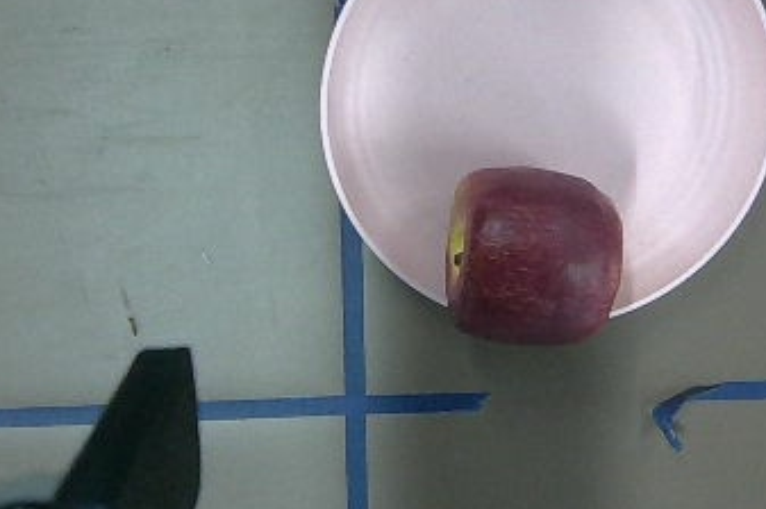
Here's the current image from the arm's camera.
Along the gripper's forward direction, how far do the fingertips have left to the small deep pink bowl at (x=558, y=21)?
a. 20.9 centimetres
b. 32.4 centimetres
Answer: b. 32.4 centimetres
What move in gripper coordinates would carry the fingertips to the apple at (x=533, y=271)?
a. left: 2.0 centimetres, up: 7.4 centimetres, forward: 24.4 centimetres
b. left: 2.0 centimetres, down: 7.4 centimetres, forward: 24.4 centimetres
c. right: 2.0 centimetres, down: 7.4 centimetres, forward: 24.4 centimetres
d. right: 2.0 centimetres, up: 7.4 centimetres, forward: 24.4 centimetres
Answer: c. right: 2.0 centimetres, down: 7.4 centimetres, forward: 24.4 centimetres
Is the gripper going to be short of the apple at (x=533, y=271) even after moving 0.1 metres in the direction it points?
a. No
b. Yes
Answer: b. Yes
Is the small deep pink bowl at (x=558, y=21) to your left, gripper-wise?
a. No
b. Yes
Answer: a. No
